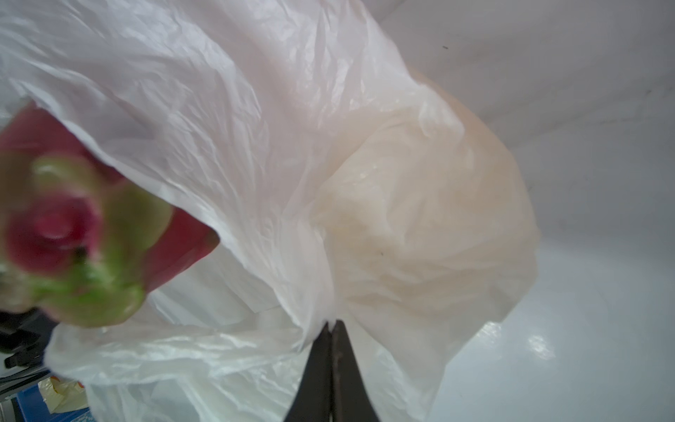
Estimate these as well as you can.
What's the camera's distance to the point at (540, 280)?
14.8 cm
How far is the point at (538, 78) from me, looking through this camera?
14.2 cm
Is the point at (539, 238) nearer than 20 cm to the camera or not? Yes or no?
Yes
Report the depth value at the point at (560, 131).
13.8 cm
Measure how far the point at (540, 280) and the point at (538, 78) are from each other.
11.6 cm
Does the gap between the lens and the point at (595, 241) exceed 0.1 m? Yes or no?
Yes
